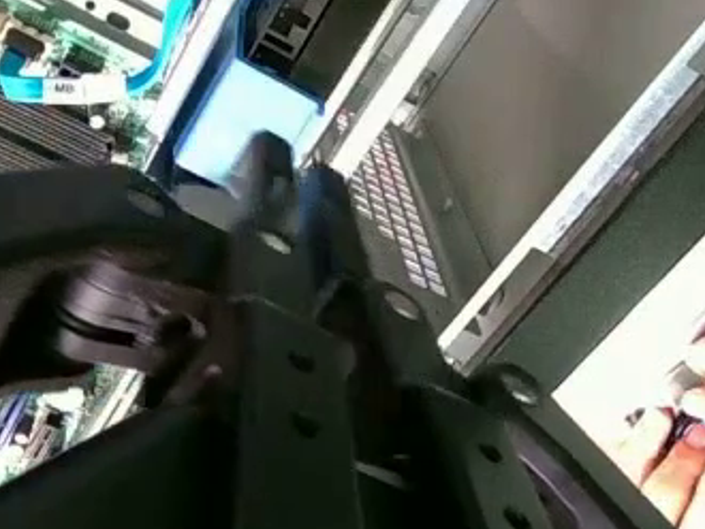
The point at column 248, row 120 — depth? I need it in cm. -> 17.3 centimeters, roughly.
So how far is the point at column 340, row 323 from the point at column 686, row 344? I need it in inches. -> Straight line: 13.4 inches.
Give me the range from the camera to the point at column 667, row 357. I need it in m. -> 0.429 meters from the camera.
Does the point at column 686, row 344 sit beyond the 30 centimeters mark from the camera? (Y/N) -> Y.
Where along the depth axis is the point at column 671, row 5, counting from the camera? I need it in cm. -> The point at column 671, row 5 sits about 20.9 centimeters away.
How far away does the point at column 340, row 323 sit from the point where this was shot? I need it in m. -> 0.128 meters, roughly.
